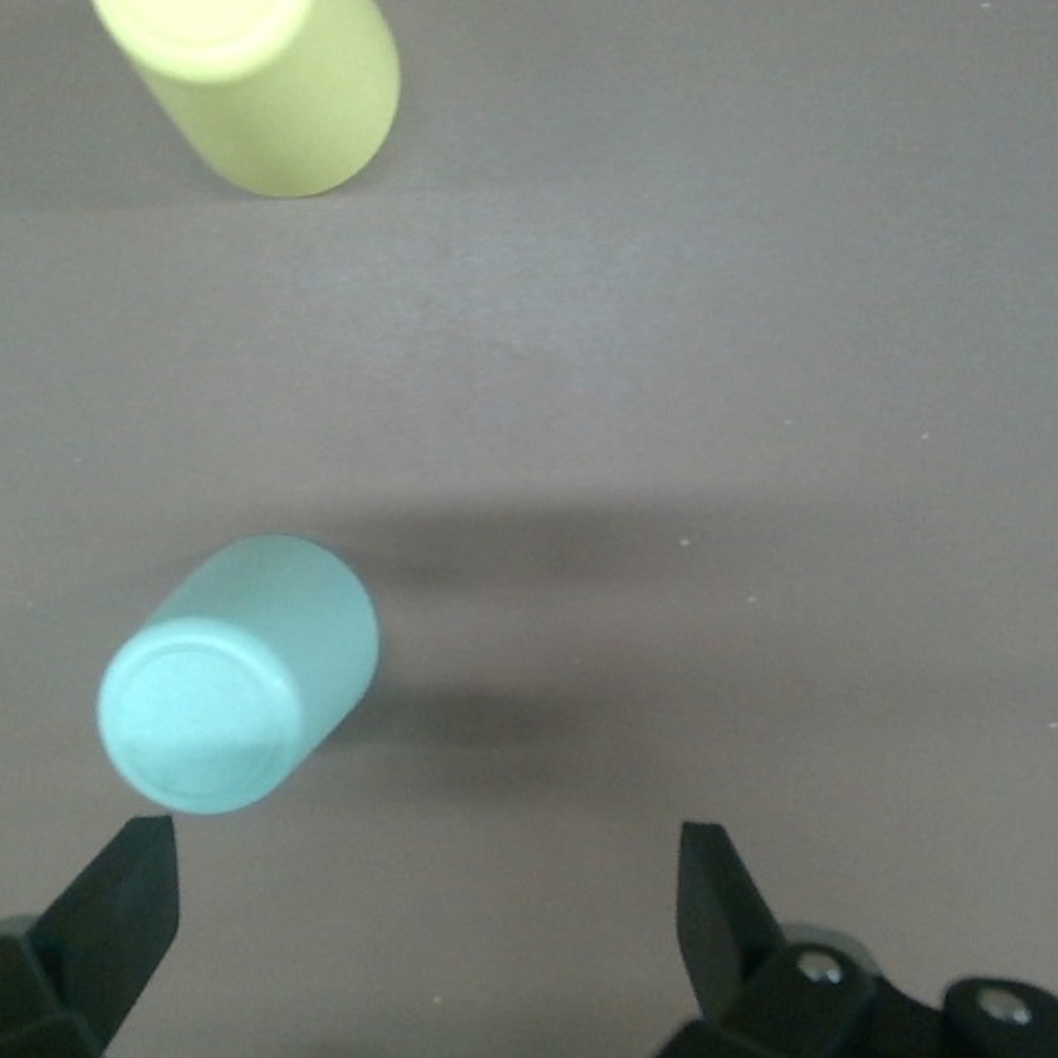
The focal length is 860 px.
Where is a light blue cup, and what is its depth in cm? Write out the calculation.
Pixel: (254, 660)
Endpoints: (165, 601), (311, 748)
Apparent span = √((311 − 165)² + (748 − 601)²) = 207 px
Actual span ≈ 5.9 cm
Depth = focal length × actual span / apparent span = 860 × 5.9 / 207 = 24.5 cm
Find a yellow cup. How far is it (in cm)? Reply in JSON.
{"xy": [278, 89], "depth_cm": 22.0}
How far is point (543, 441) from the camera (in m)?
0.299
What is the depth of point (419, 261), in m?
0.290
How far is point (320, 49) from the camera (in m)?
0.220
